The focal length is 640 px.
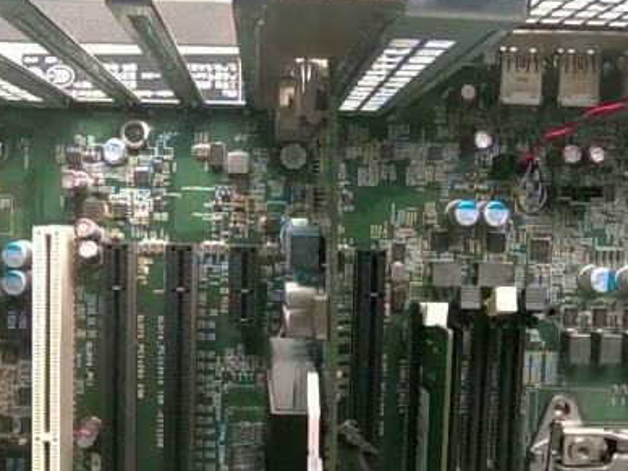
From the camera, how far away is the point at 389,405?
0.215 m

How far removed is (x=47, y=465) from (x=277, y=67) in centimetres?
14.4

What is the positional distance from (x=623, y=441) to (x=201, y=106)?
0.178 metres

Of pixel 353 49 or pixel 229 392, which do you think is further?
pixel 229 392

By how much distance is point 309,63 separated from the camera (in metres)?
0.144

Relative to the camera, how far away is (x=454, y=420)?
0.212 m

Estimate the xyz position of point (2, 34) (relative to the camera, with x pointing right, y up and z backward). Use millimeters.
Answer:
(-61, 40, -121)

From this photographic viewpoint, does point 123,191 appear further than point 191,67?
Yes

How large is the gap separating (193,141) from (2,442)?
0.391ft

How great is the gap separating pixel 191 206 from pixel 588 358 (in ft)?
0.460

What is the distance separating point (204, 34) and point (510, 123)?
122 mm

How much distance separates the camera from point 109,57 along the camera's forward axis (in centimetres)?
14.3

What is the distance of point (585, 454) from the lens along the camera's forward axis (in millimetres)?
218

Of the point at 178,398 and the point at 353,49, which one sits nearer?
the point at 353,49

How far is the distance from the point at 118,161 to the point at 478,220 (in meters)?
0.119

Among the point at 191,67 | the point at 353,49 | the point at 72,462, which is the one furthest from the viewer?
the point at 72,462

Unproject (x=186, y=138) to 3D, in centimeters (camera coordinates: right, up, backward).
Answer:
(-4.2, 3.2, -20.8)

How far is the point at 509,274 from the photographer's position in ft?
0.710

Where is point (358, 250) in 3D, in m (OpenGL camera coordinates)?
(0.014, -0.005, -0.210)

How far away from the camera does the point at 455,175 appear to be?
215 millimetres

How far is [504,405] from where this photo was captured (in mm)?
215

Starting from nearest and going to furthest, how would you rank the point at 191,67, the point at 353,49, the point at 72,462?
the point at 353,49 < the point at 191,67 < the point at 72,462

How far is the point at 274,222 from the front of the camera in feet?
0.692
